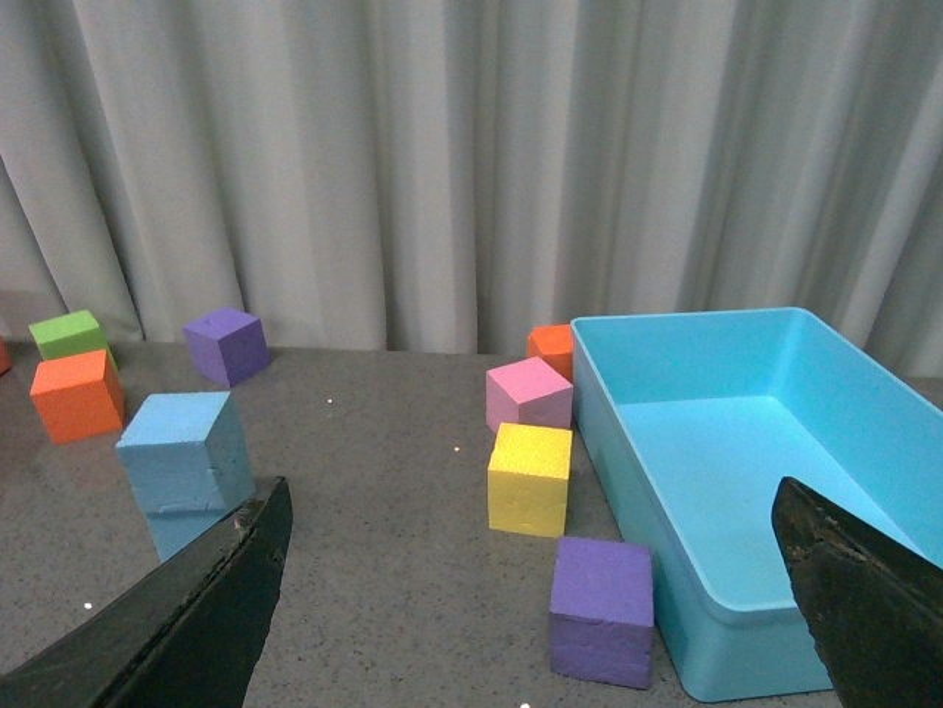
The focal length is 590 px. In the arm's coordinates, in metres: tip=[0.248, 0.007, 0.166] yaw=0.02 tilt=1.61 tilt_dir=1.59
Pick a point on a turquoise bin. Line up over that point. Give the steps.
Turquoise bin: at (694, 620)
Where the gripper would land: below the picture
Offset right in the picture ≈ 0.108 m
Offset up in the picture ≈ 0.136 m
Picture right, in the arm's axes = (cos(yaw), sin(yaw)) = (cos(0.02), sin(0.02)) = (1.000, 0.020)
Picture up, in the arm's axes = (-sin(yaw), cos(yaw)) = (-0.020, 1.000)
Move = offset right * picture right + offset up * picture up = 0.108 * (1.000, 0.020) + 0.136 * (-0.020, 1.000) = (0.105, 0.138) m
New position = tip + move = (0.248, 0.007) + (0.105, 0.138) = (0.353, 0.145) m
Distance to move = sqrt(0.105^2 + 0.138^2) = 0.173 m
Lined up before moving (within 0.02 m)? 0.173 >= 0.02, so no
